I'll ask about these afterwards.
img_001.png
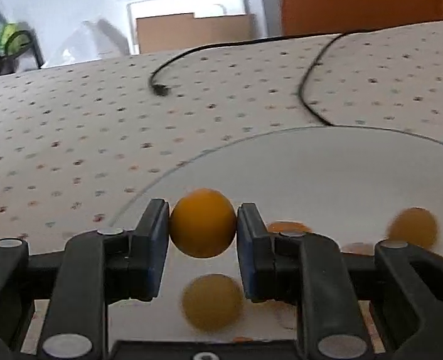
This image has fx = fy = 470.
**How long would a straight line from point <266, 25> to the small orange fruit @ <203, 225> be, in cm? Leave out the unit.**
165.0

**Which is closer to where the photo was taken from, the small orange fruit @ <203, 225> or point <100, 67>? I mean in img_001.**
small orange fruit @ <203, 225>

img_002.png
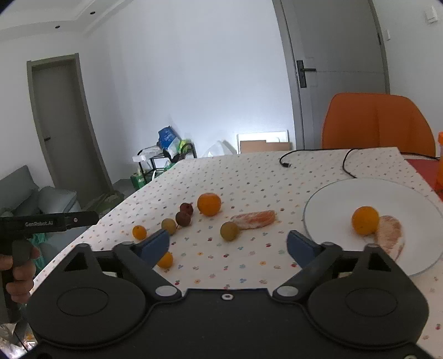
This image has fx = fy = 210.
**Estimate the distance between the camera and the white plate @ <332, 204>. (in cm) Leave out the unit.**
27.5

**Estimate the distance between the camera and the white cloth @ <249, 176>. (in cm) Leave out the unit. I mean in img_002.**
46.4

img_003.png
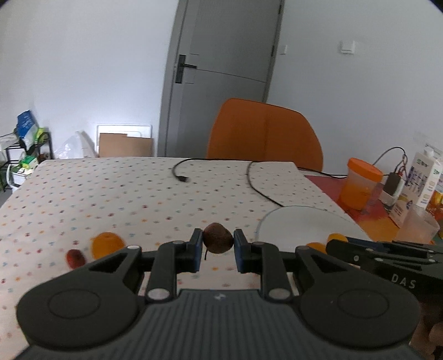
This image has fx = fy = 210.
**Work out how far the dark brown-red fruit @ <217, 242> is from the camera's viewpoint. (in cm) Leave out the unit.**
14.2

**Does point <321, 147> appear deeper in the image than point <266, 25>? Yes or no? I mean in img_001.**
no

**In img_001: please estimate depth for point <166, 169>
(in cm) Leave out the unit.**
33.6

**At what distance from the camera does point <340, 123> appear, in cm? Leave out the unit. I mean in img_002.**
62.8

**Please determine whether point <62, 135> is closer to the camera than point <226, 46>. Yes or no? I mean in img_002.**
no

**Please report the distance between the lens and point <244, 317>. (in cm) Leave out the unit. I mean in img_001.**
21.1

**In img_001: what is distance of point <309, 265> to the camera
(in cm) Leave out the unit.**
8.8

